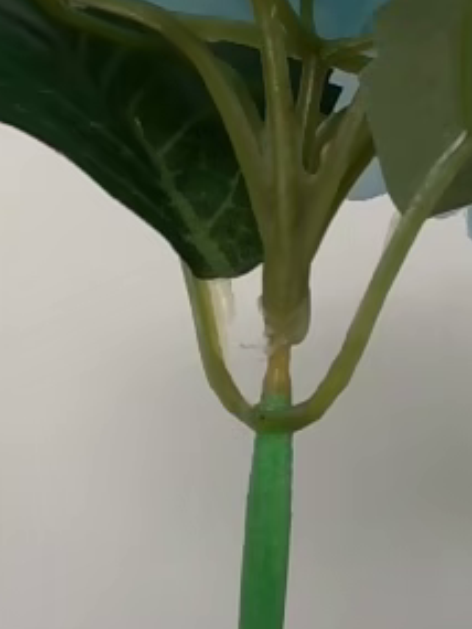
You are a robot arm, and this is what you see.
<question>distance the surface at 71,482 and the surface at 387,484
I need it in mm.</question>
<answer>approximately 125 millimeters</answer>
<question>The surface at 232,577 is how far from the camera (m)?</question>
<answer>approximately 0.348 meters</answer>
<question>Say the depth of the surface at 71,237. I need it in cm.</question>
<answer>approximately 34.8 centimeters</answer>
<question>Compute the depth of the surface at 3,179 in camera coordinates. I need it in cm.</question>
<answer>approximately 34.8 centimeters</answer>
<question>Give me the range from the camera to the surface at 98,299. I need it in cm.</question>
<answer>approximately 34.8 centimeters</answer>
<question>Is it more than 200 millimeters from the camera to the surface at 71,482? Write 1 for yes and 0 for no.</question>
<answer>1</answer>
